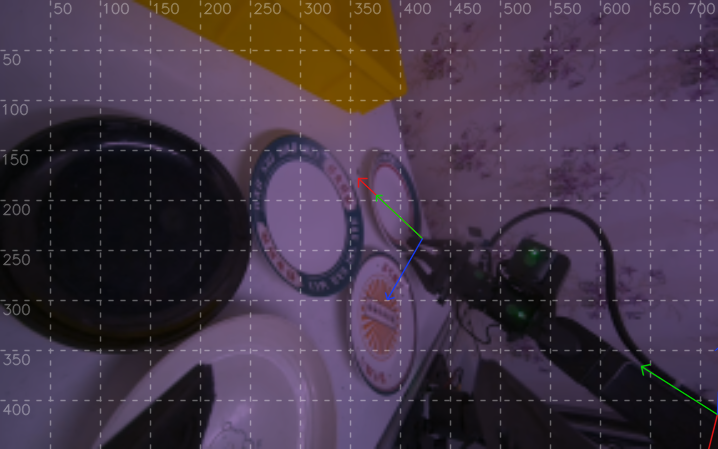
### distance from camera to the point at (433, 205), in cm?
Approximately 71.2 centimeters.

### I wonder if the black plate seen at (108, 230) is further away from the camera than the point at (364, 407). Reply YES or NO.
NO.

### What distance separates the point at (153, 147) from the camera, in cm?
Approximately 19.4 centimeters.

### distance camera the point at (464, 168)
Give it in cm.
Approximately 65.5 centimeters.

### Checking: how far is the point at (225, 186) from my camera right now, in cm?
Approximately 23.2 centimeters.

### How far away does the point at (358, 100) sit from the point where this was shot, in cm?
Approximately 41.9 centimeters.

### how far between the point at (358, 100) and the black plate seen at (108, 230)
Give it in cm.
Approximately 34.9 centimeters.

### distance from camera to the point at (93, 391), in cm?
Approximately 15.7 centimeters.

